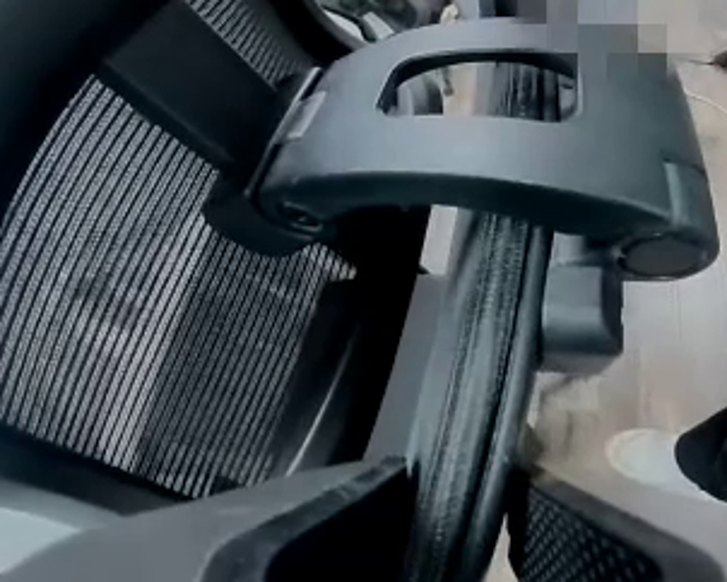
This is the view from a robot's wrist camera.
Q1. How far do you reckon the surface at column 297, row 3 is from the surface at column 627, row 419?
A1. The vector from the surface at column 297, row 3 to the surface at column 627, row 419 has a length of 34.7 in.

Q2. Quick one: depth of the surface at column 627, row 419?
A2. Along the camera's viewing axis, the surface at column 627, row 419 is 24.8 in out.

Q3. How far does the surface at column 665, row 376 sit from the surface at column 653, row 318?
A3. The surface at column 653, row 318 and the surface at column 665, row 376 are 5.6 in apart.

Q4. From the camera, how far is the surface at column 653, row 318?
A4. The surface at column 653, row 318 lies at roughly 26.1 in from the camera.

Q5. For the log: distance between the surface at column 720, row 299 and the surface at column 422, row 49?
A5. A string stretched from the surface at column 720, row 299 to the surface at column 422, row 49 would measure 35.4 in.

